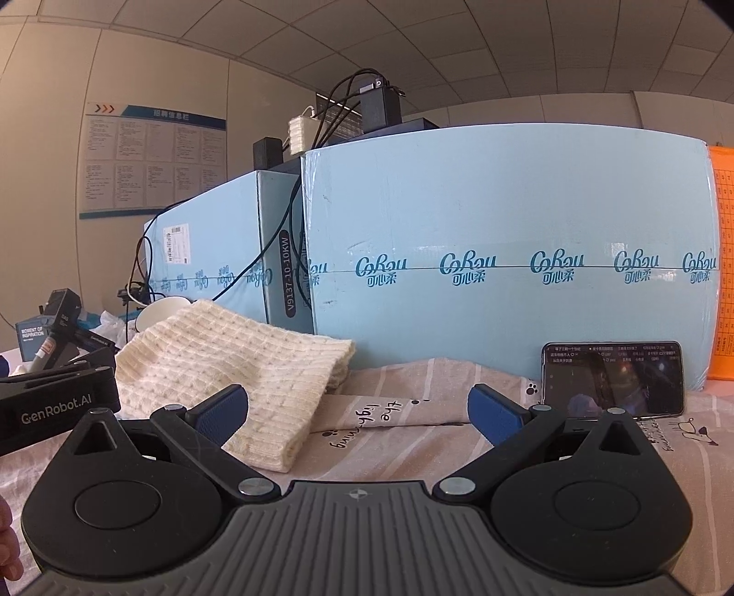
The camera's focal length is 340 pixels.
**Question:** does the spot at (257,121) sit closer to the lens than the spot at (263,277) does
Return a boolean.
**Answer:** false

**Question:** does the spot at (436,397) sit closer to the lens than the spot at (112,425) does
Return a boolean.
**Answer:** false

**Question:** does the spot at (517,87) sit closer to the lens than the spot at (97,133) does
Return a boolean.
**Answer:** false

